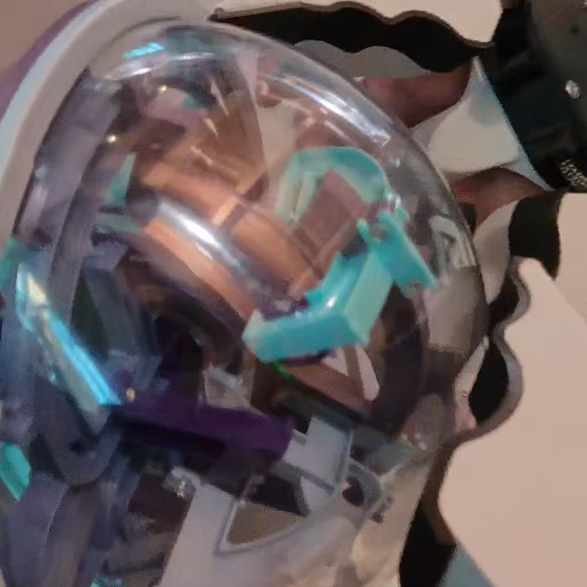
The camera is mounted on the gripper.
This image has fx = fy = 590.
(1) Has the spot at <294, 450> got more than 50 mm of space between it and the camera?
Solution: yes
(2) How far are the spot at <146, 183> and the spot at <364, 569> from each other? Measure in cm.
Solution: 9.5 cm
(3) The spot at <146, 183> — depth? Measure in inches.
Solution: 4.1 in
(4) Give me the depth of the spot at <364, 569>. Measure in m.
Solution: 0.135 m
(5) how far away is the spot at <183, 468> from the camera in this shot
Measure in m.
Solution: 0.107 m
